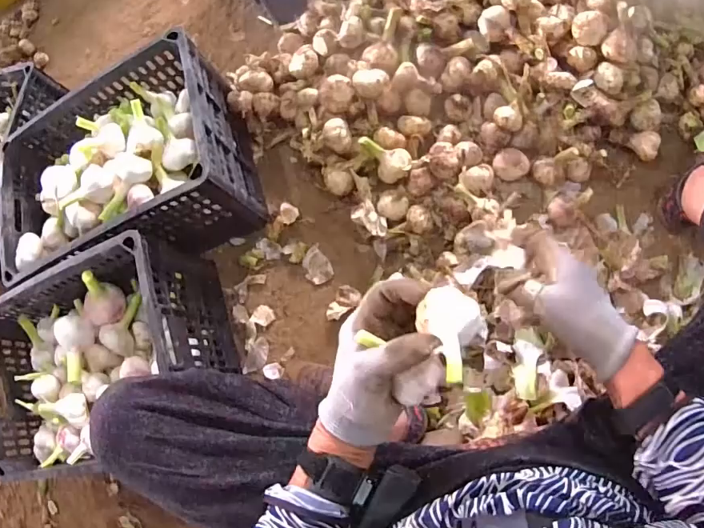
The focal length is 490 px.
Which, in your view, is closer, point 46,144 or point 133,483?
point 133,483

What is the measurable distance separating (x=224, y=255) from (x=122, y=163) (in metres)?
0.237

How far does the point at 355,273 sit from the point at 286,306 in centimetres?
12.5

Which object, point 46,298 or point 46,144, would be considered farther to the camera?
point 46,144

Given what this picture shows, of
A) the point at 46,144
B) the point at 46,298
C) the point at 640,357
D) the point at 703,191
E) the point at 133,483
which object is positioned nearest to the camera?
the point at 640,357

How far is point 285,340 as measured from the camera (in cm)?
77.8

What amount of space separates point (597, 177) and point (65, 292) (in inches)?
34.54

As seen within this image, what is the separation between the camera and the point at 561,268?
15.11 inches

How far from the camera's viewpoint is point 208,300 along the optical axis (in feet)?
2.501

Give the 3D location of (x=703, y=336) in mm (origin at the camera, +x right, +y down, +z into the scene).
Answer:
(320, 68, 362)

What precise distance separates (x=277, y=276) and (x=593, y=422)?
1.807ft

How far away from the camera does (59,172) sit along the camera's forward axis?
0.684 metres

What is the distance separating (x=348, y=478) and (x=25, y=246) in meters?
0.648

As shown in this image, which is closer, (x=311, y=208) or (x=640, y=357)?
(x=640, y=357)

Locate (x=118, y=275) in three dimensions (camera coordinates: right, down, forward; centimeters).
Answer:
(-36.3, 1.9, 70.0)

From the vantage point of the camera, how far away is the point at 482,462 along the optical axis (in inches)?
14.57

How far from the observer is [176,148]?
2.290 ft

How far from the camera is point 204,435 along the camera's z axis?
407mm

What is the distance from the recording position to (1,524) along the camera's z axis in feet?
2.624

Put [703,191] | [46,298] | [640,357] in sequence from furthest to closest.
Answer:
[46,298]
[703,191]
[640,357]

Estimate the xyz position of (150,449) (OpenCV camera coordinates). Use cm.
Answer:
(-18.0, 16.3, 38.5)

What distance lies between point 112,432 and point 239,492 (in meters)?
0.125

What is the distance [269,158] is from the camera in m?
0.852
